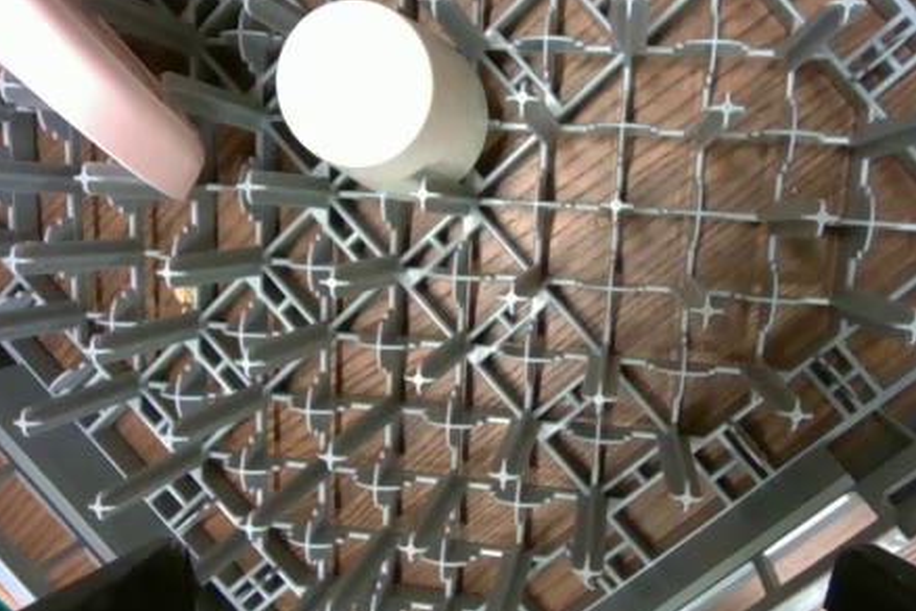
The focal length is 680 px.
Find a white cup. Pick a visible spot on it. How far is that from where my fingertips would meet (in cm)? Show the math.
Where the fingertips would meet: at (509, 579), depth ≈ 9.5 cm
White cup: at (379, 91), depth ≈ 23.8 cm
Forward = object depth - fingertip depth = 23.8 - 9.5 = 14.3 cm
Right of the fingertips ≈ -4.6 cm
Down from the fingertips ≈ -11.9 cm
Distance = sqrt(forward^2 + right^2 + down^2) = sqrt(14.3^2 + (-4.6)^2 + (-11.9)^2) = 19.2 cm
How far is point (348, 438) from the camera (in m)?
0.334
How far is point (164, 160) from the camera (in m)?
0.246
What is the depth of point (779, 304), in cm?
32.8
